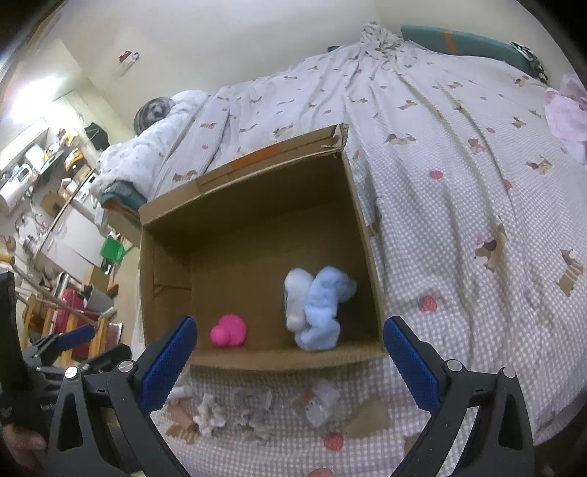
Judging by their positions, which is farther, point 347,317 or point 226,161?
point 226,161

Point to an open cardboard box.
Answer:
[257,358]

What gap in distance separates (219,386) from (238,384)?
0.032 metres

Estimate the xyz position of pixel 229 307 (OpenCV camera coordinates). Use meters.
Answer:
(-0.091, 0.077, 0.312)

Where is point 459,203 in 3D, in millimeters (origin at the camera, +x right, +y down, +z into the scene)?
(230, -71, 242)

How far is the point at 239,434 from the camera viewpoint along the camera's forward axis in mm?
209

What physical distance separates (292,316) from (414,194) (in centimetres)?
24.2

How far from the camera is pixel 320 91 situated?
0.709 metres

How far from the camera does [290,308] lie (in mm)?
218

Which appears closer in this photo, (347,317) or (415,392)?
(415,392)

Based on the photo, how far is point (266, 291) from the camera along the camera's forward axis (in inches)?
11.74

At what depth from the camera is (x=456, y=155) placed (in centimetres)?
28.6

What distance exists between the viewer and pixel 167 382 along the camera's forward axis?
0.071 meters

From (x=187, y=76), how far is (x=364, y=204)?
164.6cm

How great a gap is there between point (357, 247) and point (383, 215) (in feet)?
0.218

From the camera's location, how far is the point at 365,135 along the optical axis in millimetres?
415

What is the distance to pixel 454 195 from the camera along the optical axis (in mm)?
250

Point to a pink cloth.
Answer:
[567, 110]

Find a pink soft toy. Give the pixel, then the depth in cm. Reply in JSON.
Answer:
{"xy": [228, 331], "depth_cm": 27.7}

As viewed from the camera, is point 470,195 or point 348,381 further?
point 470,195
